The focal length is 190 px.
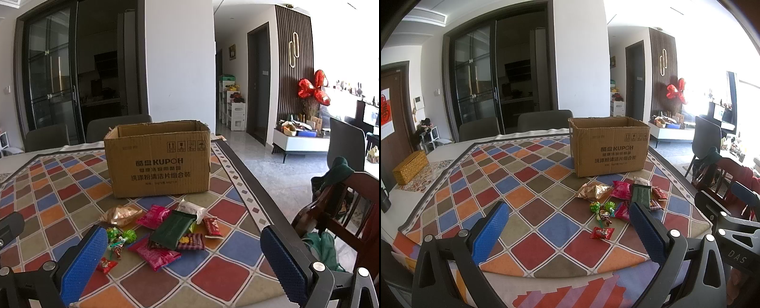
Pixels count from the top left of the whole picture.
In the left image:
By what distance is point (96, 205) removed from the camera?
400 millimetres

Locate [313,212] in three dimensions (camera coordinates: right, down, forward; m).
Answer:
(0.359, 0.160, 0.431)

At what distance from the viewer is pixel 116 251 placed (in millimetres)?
259

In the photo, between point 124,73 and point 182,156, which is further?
point 124,73

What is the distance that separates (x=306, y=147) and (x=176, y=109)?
74.62 inches

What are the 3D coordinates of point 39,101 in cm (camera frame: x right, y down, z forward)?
(-164.4, -63.3, 152.2)

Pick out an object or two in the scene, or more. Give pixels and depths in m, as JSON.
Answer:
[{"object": "box", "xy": [157, 162], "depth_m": 0.398}, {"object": "green pack", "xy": [171, 230], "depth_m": 0.292}]

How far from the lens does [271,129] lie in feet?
8.981

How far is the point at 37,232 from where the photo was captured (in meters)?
0.287

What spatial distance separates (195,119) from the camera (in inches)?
66.07

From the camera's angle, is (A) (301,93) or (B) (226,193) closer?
(B) (226,193)

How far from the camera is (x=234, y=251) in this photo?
276mm

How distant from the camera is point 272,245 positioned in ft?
0.275

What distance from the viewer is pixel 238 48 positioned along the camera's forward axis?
11.783 feet

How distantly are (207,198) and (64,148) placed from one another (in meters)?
0.824

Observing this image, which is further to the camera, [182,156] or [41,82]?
[41,82]

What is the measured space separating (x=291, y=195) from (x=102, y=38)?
13.444 ft

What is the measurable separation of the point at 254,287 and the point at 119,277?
0.664 ft
